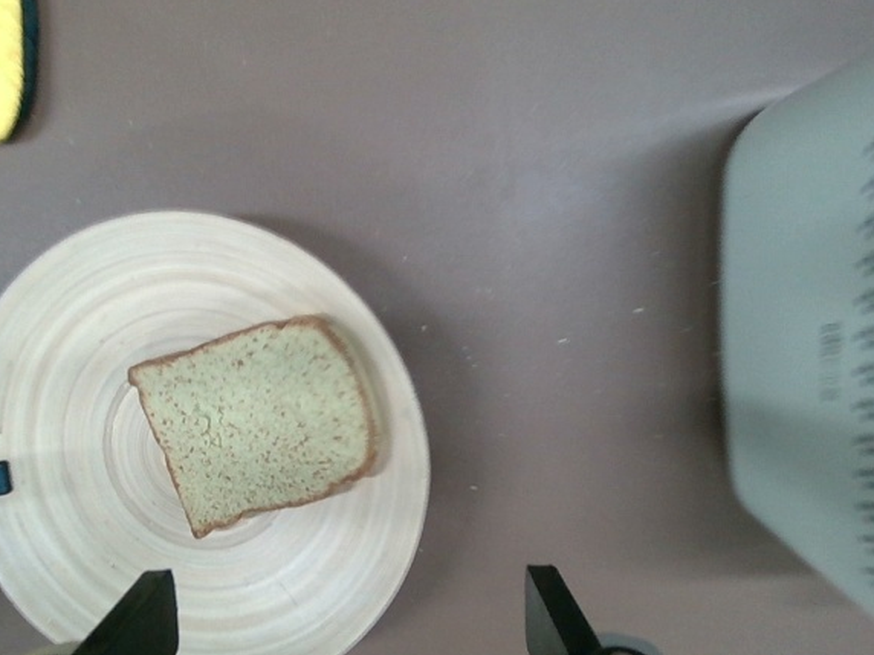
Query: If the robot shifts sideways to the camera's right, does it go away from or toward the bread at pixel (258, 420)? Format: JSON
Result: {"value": "away from"}
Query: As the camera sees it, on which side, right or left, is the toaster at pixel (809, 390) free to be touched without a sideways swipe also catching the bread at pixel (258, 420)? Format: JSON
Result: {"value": "right"}
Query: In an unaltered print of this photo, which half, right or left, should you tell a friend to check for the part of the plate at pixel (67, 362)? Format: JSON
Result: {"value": "left"}
